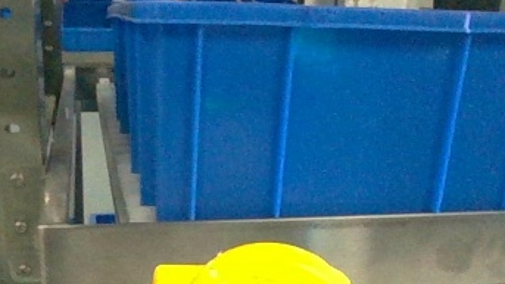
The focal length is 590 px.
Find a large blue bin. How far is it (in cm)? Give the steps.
Location: (368, 112)
Endpoints: (351, 9), (351, 214)
Apparent size = 214 - 9 = 205 px
True size ~ 14.7 cm
Depth = focal length * true size / apparent size = 590 * 14.7 / 205 = 42.3 cm
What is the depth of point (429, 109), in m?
0.419
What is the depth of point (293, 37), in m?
0.382
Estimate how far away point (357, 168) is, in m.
0.428
